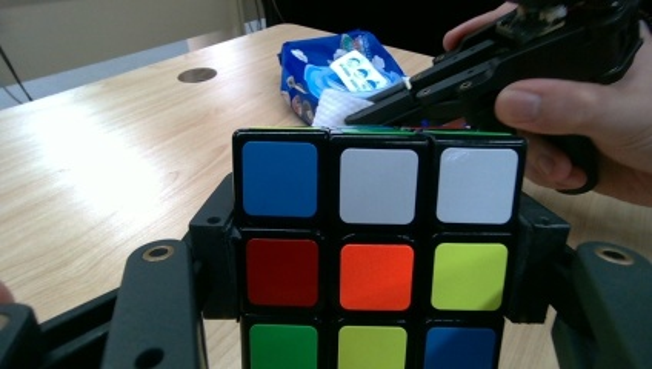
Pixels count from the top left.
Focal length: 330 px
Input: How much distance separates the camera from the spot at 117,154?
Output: Approx. 29.4 cm
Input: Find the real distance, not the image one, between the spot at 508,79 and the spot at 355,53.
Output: Approx. 22.1 cm
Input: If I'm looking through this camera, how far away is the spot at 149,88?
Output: Approx. 40.0 cm
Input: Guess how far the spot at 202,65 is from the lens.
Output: Approx. 45.7 cm
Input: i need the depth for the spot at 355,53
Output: Approx. 34.9 cm
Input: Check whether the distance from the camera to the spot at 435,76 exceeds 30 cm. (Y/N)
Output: N
